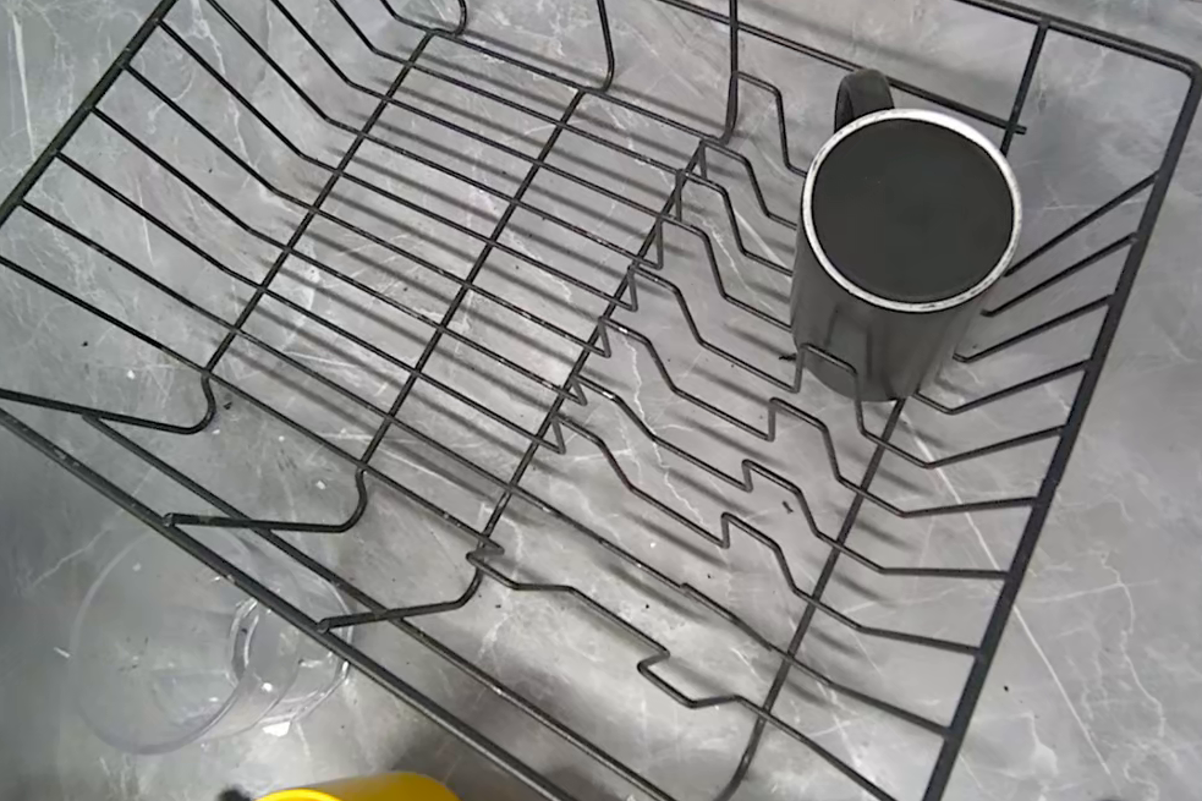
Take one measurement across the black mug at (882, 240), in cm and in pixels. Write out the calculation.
True size ≈ 7.3 cm
Edges: (801, 211), (996, 283)
Size in the image = √((996 − 801)² + (283 − 211)²) = 208 px
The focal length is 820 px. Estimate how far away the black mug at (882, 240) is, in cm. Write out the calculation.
Depth = focal length × true size / size in the image = 820 × 7.3 / 208 = 28.8 cm
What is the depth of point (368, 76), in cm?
52.3
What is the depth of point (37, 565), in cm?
44.4
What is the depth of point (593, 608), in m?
0.373
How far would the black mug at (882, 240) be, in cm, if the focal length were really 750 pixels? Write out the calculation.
Depth = focal length × true size / size in the image = 750 × 7.3 / 208 = 26.3 cm
